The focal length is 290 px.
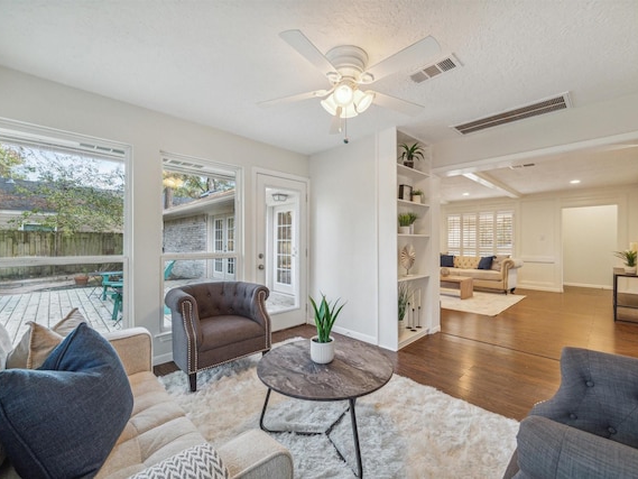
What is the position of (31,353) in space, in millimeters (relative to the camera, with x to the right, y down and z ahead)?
(-1196, 478, 1230)

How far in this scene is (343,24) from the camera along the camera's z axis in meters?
1.69

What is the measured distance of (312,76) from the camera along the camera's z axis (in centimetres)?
224

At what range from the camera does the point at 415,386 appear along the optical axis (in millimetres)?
2383

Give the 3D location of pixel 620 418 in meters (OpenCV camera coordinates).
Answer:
(1.09, 0.65, 1.00)

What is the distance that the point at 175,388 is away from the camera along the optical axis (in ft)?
7.86

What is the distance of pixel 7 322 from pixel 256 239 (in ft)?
7.32

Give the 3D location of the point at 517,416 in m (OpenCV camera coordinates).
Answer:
(1.39, 1.24, 1.96)

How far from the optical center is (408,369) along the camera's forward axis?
2739 mm

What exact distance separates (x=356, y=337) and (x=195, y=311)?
2.03m

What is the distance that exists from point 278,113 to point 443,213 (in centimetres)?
758

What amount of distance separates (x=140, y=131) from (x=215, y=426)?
2.68 metres

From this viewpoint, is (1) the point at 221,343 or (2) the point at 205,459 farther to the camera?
(1) the point at 221,343

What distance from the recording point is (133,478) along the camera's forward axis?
0.66 meters

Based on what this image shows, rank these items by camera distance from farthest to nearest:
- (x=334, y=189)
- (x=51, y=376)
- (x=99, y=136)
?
(x=334, y=189) > (x=99, y=136) > (x=51, y=376)

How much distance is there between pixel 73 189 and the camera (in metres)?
2.61

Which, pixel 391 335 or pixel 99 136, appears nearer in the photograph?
pixel 99 136

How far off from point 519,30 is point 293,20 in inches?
54.4

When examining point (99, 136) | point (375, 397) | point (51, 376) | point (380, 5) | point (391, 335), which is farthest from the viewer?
point (391, 335)

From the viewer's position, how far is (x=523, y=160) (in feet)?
10.3

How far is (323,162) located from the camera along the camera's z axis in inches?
162

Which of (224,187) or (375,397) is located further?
(224,187)

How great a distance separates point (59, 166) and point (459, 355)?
4250 mm
